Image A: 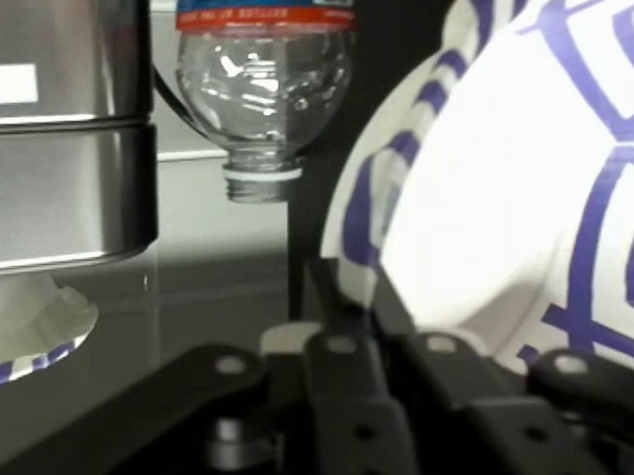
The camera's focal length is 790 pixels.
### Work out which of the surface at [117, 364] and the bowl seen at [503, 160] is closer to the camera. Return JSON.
{"value": "bowl seen at [503, 160]"}

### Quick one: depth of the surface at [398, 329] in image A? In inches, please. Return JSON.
{"value_in": 5.4}

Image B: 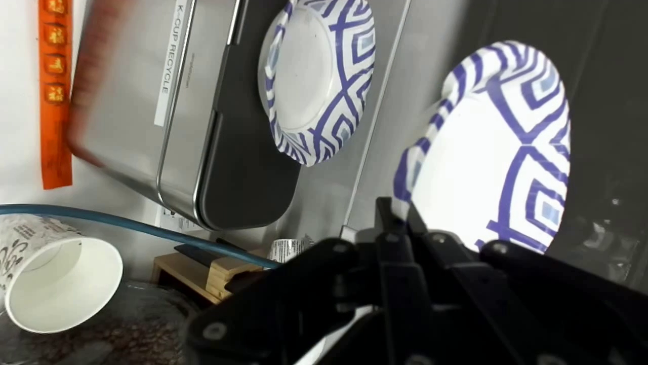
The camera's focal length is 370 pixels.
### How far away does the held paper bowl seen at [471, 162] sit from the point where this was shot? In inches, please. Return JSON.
{"value_in": 7.8}

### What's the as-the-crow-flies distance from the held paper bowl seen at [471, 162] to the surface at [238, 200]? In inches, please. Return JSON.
{"value_in": 7.3}

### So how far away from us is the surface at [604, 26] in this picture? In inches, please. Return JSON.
{"value_in": 15.1}

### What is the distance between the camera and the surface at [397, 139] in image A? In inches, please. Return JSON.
{"value_in": 6.0}

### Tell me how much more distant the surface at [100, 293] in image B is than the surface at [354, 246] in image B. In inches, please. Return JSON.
{"value_in": 9.4}

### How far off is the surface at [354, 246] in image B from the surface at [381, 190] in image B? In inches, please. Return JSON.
{"value_in": 15.7}

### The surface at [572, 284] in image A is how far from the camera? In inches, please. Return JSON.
{"value_in": 8.4}

